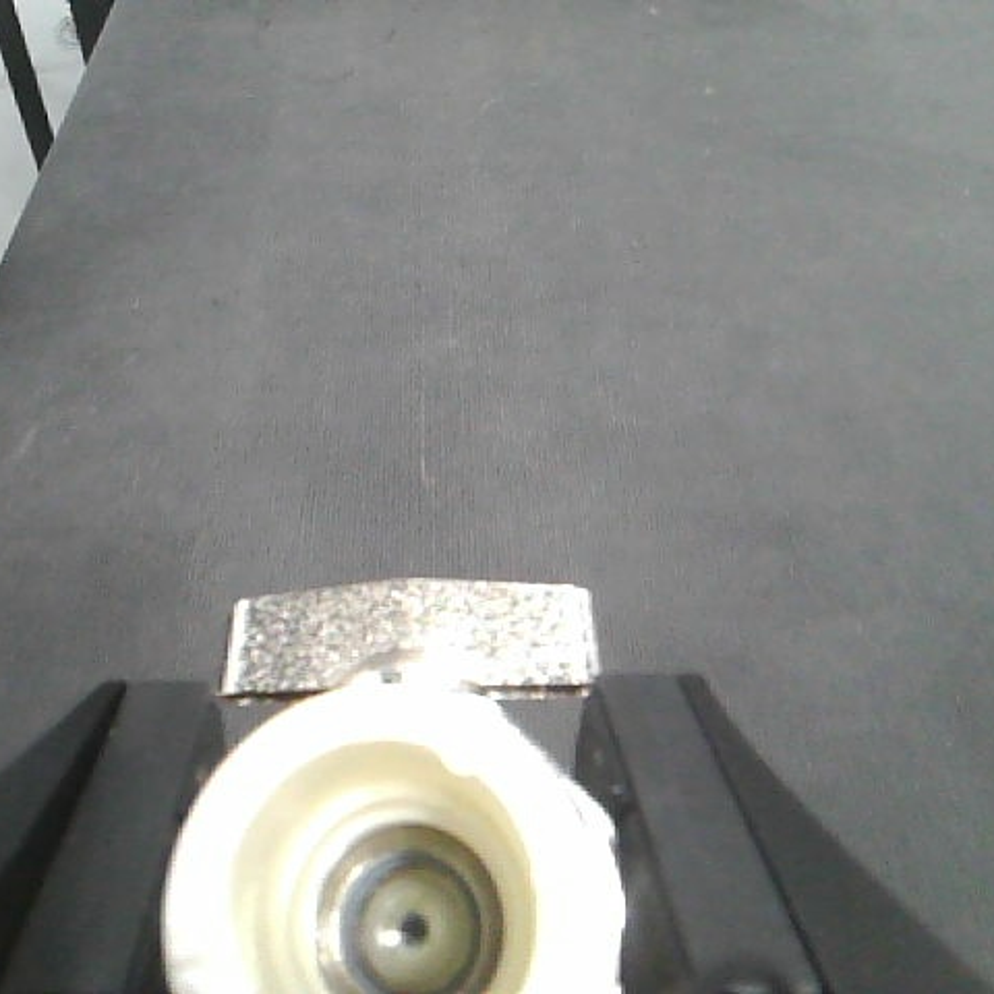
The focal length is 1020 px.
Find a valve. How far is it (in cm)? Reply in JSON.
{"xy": [402, 821], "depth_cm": 10.1}
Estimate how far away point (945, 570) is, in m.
0.40
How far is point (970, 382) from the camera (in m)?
0.47
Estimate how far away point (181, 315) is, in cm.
52.3
